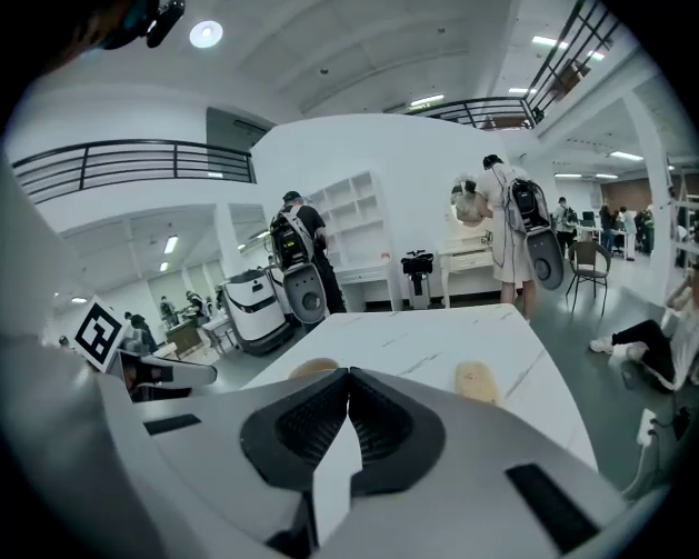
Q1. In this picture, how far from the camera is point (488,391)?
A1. approximately 16.9 centimeters

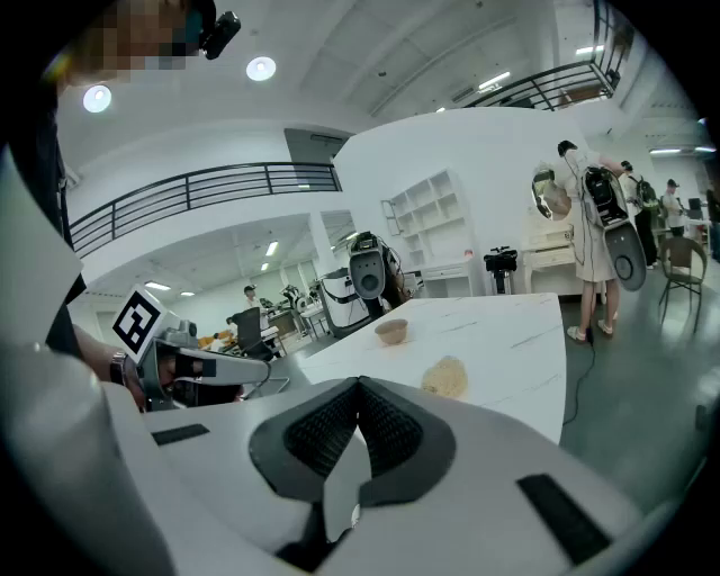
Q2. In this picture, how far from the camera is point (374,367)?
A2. approximately 44.3 centimeters

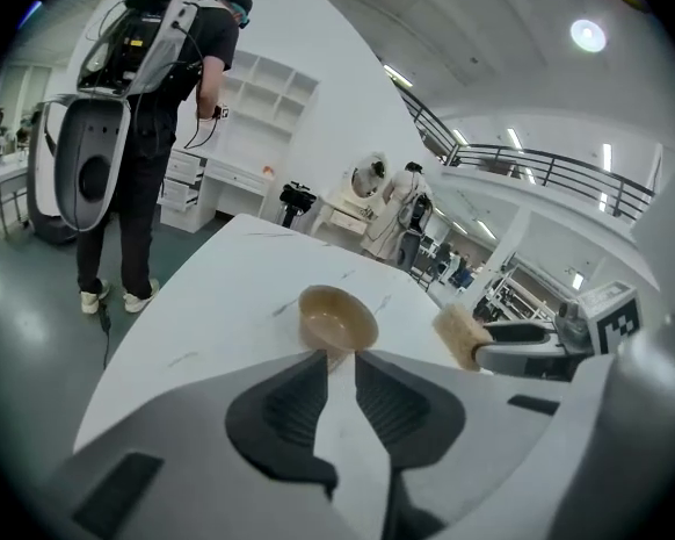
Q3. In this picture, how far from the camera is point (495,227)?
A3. approximately 430.5 centimeters

